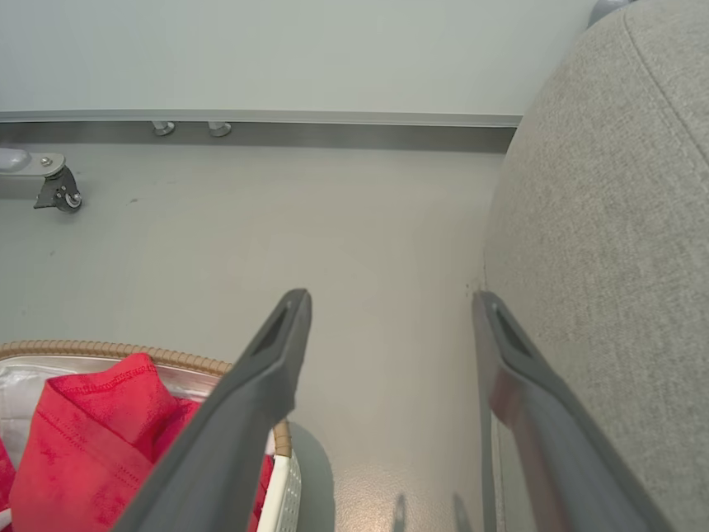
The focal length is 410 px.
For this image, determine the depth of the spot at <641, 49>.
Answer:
20.3 centimetres.
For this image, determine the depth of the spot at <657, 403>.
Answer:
12.2 centimetres.
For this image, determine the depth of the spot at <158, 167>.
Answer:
76.7 centimetres.
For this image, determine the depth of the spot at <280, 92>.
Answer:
65.3 centimetres.
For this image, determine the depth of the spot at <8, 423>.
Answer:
35.7 centimetres.
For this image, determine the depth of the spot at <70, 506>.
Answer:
23.7 centimetres.
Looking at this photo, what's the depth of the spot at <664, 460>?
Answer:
11.3 centimetres.
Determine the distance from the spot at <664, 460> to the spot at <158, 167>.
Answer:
82.9 centimetres.
